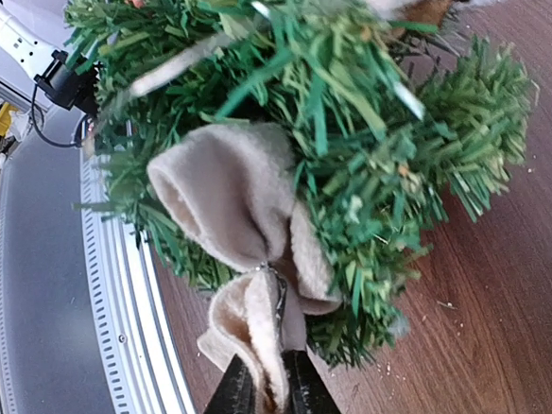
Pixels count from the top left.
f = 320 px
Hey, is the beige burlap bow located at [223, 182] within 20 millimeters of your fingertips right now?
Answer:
no
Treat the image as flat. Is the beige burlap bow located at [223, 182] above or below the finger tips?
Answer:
above
